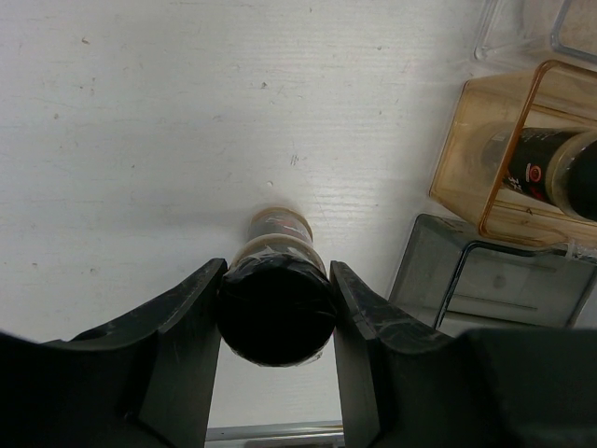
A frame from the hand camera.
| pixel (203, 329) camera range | 10.8 cm |
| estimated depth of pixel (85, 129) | 20.2 cm |
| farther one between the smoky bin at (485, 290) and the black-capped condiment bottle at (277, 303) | the smoky bin |
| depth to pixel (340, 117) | 21.3 cm |
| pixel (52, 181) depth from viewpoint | 20.9 cm |
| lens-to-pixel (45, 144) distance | 20.2 cm |
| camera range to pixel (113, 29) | 18.8 cm |
